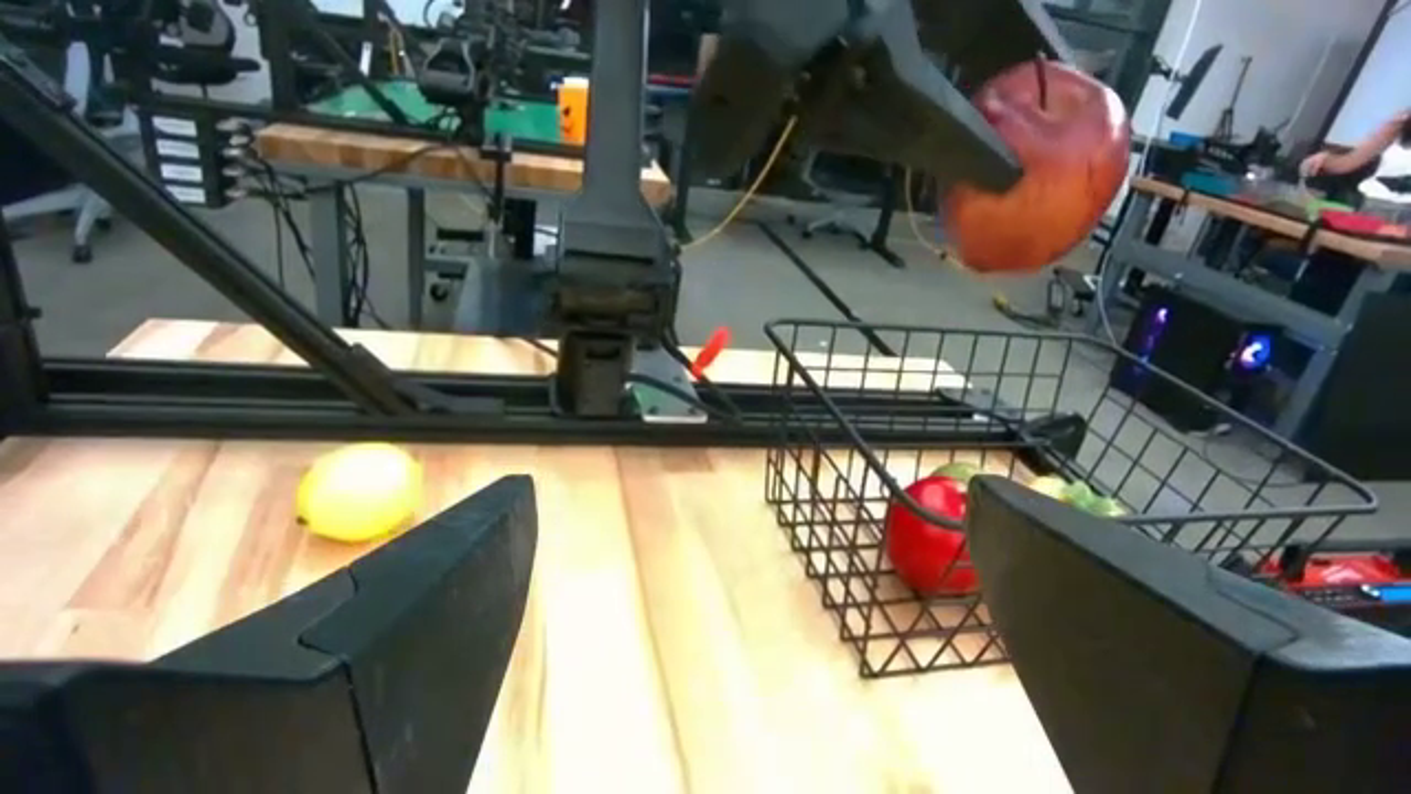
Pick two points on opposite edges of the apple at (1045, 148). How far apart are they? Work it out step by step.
True size ~ 7.6 cm
Edge pixels: (1008, 273), (1070, 66)
Size in pixels = sqrt((1070 - 1008)**2 + (273 - 66)**2) = 216 px
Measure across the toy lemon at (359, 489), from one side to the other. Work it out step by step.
True size ~ 5.3 cm
Edge pixels: (359, 444), (359, 541)
Size in pixels = 541 - 444 = 97 px
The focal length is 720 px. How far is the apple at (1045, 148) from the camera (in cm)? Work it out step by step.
Distance = focal length * true size / size in pixels = 720 * 7.6 / 216 = 25.3 cm
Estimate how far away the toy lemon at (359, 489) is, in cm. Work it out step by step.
Distance = focal length * true size / size in pixels = 720 * 5.3 / 97 = 39.3 cm
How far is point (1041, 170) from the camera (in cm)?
24.8
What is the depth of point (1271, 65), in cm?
349.5
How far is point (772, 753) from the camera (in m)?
0.324
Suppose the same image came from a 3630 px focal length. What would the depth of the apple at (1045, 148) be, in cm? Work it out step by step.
Distance = focal length * true size / size in pixels = 3630 * 7.6 / 216 = 127.7 cm
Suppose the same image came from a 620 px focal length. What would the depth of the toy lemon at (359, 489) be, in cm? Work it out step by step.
Distance = focal length * true size / size in pixels = 620 * 5.3 / 97 = 33.9 cm
